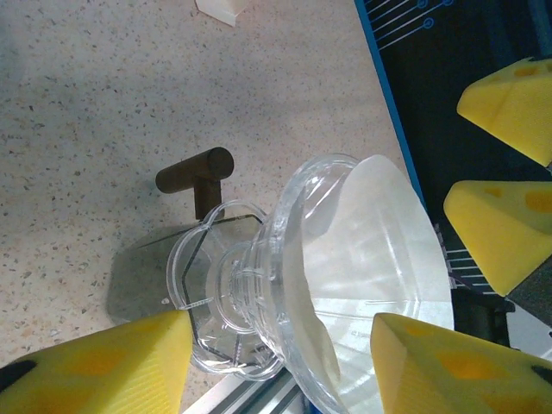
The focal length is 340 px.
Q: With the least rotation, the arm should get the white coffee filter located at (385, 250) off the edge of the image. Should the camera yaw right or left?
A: Left.
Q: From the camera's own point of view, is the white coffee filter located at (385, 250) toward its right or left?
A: Right.
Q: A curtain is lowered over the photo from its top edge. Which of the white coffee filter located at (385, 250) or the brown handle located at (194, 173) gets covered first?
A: The brown handle.
